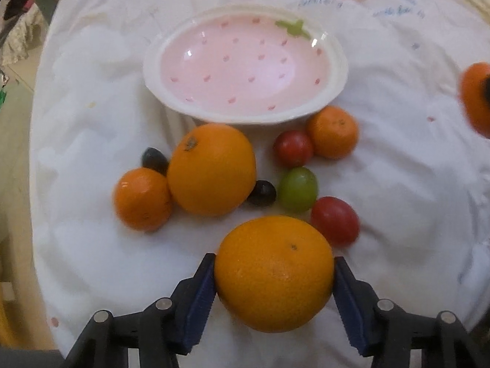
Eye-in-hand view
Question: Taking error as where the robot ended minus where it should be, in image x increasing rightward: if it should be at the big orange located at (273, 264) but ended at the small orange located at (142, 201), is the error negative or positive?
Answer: negative

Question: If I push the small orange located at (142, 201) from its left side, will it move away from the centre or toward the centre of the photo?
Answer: toward the centre

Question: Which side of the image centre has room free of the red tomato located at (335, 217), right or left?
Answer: left

